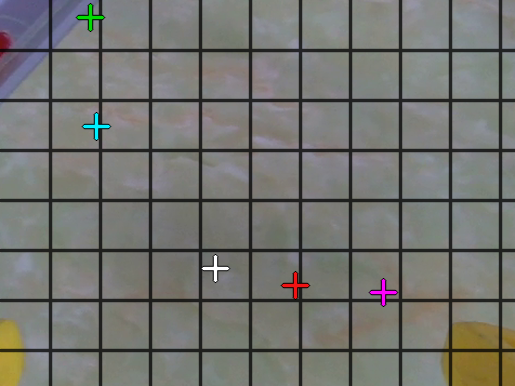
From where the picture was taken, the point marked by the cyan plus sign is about 0.234m away.
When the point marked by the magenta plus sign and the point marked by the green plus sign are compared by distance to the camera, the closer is the point marked by the magenta plus sign.
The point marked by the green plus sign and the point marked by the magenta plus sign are 0.241m apart.
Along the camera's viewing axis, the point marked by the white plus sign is 0.205m out.
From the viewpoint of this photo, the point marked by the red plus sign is 0.204m away.
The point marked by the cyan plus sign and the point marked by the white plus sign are 0.106m apart.
